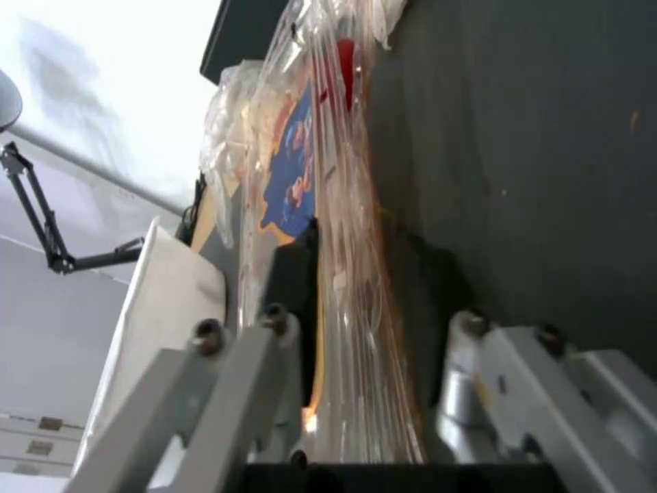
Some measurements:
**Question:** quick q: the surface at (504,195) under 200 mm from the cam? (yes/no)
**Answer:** Yes

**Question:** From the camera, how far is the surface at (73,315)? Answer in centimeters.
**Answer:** 105.9

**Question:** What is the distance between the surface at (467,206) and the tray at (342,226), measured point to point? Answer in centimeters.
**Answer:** 4.8

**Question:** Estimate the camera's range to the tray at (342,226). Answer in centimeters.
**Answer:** 12.5

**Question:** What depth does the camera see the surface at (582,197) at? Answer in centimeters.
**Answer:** 9.4

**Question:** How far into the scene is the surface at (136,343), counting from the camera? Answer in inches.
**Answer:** 11.2

